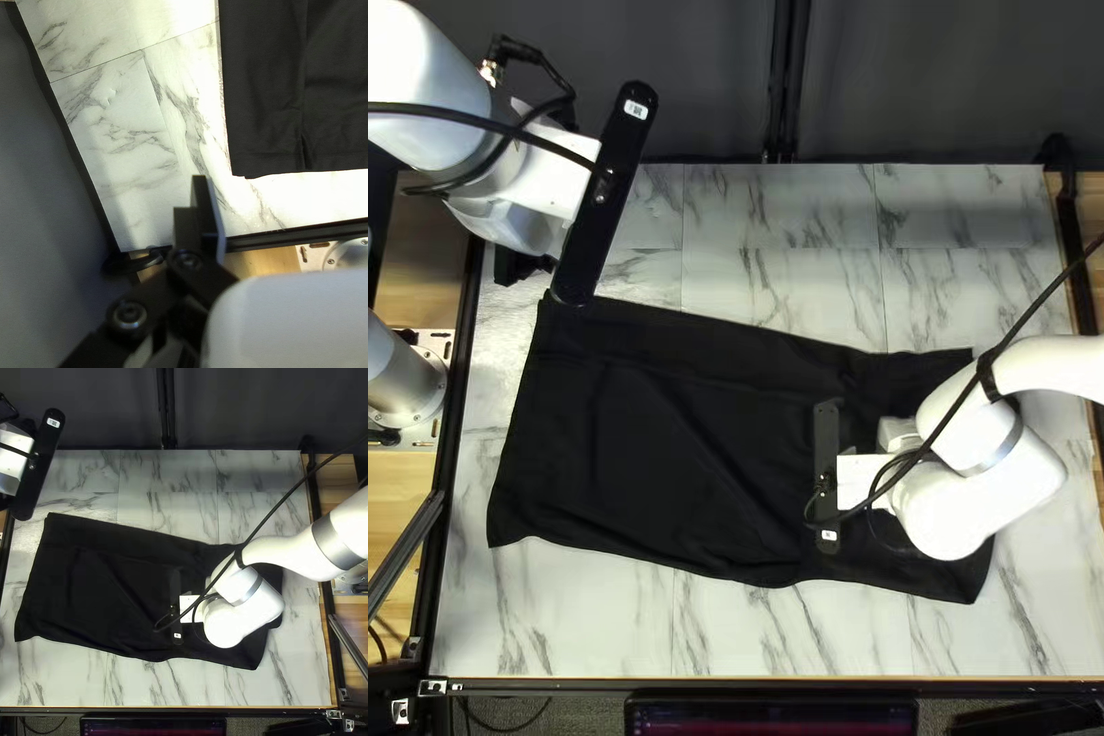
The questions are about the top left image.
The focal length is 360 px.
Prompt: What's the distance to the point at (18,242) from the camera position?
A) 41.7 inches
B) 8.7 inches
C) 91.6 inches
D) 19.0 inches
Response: D

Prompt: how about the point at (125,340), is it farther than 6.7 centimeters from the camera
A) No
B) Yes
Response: B

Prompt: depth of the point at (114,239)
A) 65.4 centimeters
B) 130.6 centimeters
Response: A

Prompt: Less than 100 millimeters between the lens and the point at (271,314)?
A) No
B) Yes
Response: B

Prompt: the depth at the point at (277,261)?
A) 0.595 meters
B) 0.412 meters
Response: A

